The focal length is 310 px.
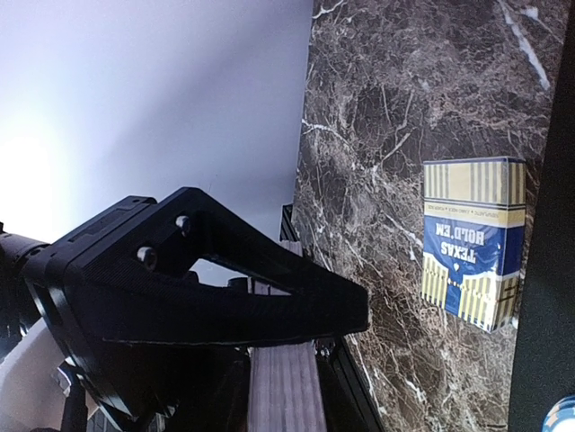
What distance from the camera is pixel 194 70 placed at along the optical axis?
0.430 metres

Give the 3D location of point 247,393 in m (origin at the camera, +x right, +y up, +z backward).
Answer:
(-0.008, -0.047, -0.072)

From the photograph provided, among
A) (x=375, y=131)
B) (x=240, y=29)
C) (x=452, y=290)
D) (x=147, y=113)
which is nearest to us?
(x=452, y=290)

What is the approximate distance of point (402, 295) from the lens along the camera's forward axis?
0.241m

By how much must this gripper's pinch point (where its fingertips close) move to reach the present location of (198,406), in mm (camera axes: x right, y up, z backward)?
(-31, -20, -6)

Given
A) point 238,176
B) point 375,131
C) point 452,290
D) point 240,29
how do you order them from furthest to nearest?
point 238,176, point 240,29, point 375,131, point 452,290

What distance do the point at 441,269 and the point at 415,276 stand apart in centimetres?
5.7

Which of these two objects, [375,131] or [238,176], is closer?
[375,131]

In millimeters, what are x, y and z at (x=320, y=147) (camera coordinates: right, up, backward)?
(55, 92, -401)

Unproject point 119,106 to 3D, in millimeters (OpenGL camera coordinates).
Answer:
(-259, 177, -430)

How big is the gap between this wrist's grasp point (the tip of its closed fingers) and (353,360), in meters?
0.282

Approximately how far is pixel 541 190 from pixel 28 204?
711 mm

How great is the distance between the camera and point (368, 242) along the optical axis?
0.967 ft

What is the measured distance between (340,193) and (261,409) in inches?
11.98

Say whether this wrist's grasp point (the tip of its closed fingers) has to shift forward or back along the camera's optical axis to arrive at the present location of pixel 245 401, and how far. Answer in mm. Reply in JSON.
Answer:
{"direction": "back", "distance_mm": 24}

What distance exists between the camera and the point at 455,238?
0.154 metres

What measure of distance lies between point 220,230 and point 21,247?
0.117 m

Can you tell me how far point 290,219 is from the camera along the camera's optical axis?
57.3 cm

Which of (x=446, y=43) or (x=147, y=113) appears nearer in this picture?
(x=446, y=43)

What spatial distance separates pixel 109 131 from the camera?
0.447m

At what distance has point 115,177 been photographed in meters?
0.493

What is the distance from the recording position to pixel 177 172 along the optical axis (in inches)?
20.35

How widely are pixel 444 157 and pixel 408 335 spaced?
0.481 ft

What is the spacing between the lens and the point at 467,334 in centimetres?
16.4

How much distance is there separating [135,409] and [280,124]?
484 mm

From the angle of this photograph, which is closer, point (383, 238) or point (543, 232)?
point (543, 232)

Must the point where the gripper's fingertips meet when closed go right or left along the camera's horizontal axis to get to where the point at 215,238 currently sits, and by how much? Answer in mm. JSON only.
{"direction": "left", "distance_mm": 23}
